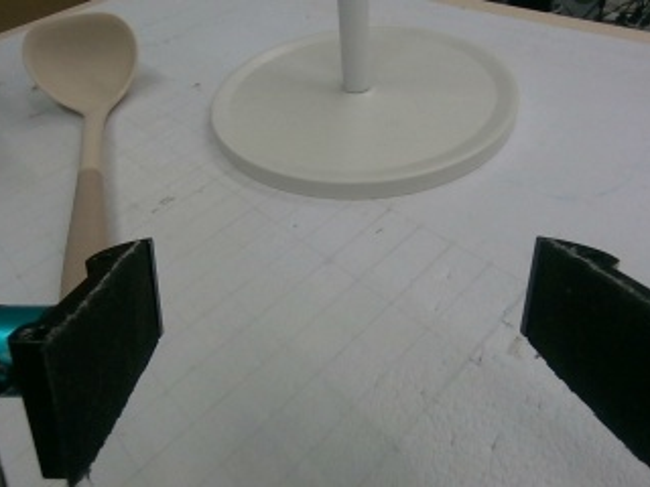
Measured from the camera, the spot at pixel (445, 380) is 17.0 cm away.
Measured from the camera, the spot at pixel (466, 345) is 18.0 cm away.
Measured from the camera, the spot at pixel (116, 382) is 7.6 cm away.
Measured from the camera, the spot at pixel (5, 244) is 24.3 cm away.
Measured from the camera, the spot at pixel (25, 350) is 5.6 cm away.
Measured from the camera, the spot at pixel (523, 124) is 28.2 cm away.
